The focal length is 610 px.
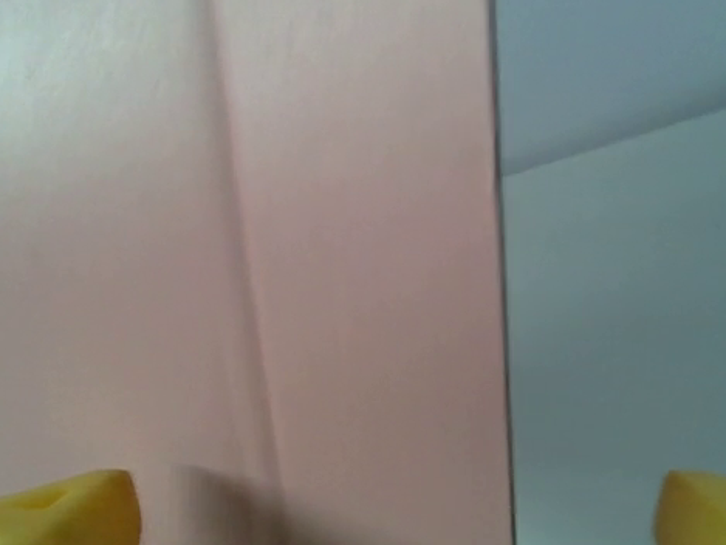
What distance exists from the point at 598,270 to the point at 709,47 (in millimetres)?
248

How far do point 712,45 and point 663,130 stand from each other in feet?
0.282

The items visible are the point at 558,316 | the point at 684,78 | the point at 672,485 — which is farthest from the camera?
the point at 684,78

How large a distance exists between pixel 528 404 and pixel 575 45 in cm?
39.7

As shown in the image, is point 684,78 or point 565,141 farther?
point 565,141

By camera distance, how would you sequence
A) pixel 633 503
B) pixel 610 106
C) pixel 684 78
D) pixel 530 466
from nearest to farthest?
pixel 633 503, pixel 530 466, pixel 684 78, pixel 610 106

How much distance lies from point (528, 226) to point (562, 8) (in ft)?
0.728

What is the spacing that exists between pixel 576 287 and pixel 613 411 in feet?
0.475

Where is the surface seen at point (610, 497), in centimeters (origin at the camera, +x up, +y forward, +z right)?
(-12.3, 32.3, 13.5)

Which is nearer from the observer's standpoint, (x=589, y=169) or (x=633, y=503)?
(x=633, y=503)

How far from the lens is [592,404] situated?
0.382 metres

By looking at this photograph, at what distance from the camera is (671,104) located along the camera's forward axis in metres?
0.600

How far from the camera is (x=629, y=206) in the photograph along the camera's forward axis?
0.518 meters

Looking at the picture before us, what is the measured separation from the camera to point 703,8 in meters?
0.512

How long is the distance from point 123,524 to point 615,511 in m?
0.295

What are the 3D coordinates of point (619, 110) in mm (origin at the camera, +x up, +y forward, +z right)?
(178, 644, 282)

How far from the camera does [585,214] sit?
562 mm

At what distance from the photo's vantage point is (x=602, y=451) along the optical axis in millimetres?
349

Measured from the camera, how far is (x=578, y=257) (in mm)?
517

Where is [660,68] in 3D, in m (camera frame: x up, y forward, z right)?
(0.202, 0.579, 0.295)

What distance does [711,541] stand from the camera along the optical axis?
0.077 metres

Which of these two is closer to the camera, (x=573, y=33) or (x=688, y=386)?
(x=688, y=386)

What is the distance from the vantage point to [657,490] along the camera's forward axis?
306mm
